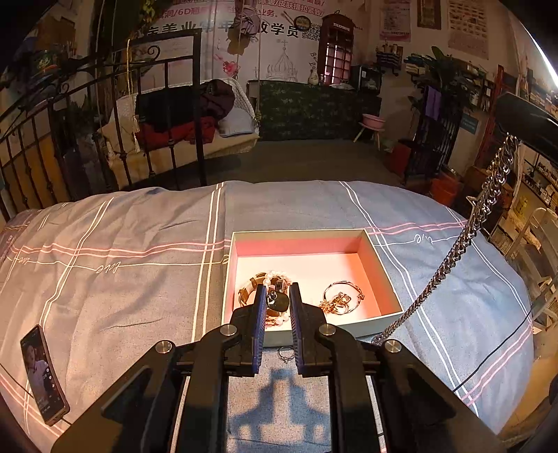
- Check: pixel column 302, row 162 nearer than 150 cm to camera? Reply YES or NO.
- NO.
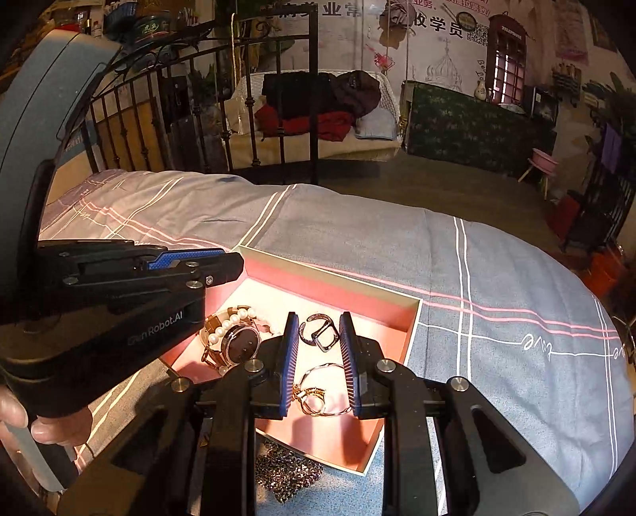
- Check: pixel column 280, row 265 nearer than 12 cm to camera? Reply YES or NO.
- NO.
